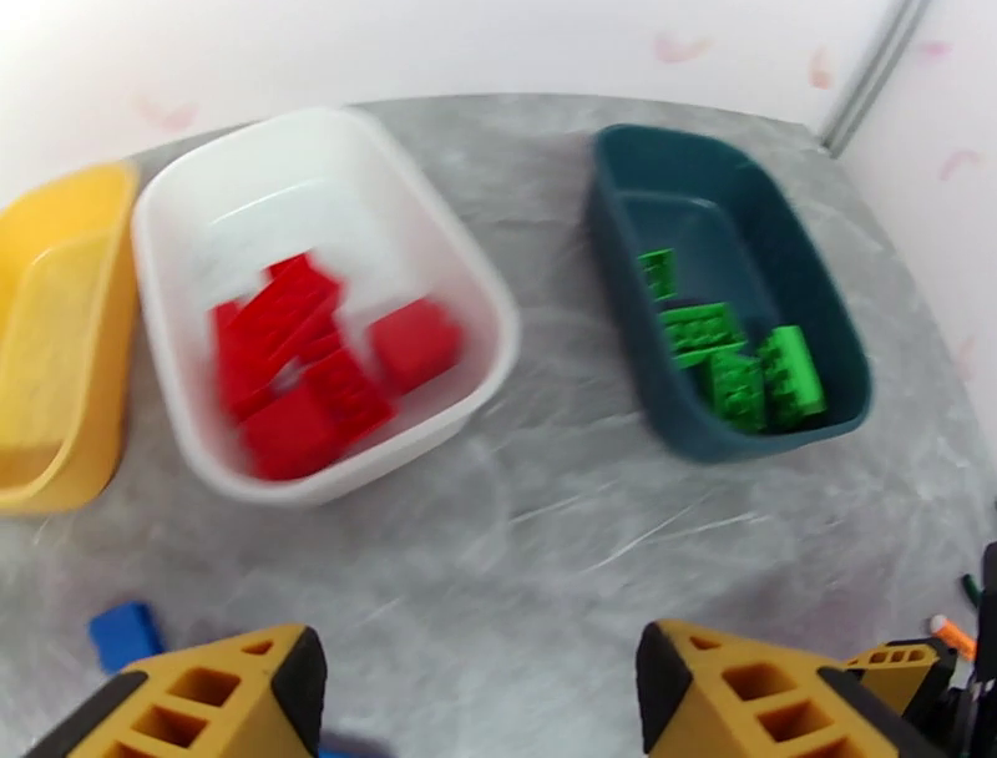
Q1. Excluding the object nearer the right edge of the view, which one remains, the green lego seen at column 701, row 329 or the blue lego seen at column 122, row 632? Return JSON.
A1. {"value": "the blue lego"}

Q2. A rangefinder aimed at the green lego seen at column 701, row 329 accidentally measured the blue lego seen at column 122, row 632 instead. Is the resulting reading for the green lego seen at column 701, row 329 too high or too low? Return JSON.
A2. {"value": "too low"}

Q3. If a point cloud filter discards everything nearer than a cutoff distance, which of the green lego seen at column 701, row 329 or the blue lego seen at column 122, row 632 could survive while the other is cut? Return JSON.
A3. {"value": "the green lego"}

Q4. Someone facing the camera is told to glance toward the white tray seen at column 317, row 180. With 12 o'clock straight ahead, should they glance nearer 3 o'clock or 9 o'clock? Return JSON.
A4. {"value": "3 o'clock"}

